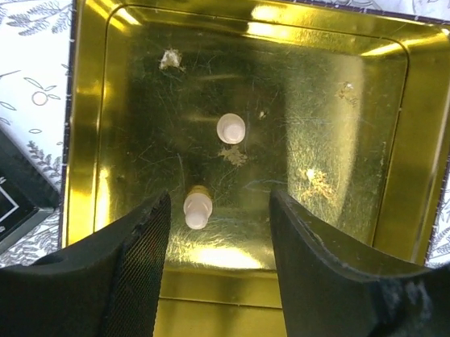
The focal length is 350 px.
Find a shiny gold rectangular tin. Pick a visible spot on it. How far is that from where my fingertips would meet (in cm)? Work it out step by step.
Where the fingertips would meet: pixel (220, 197), depth ≈ 14.9 cm
Shiny gold rectangular tin: pixel (336, 80), depth ≈ 19.7 cm
Ahead = object depth - fingertip depth = 19.7 - 14.9 = 4.8 cm
Right of the fingertips ≈ 6.5 cm
Down from the fingertips ≈ -6.1 cm
Straight-line distance = √(ahead² + right² + down²) = √(4.8² + 6.5² + (-6.1)²) = 10.1 cm
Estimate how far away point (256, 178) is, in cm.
20.5
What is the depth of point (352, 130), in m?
0.202
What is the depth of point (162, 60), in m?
0.192
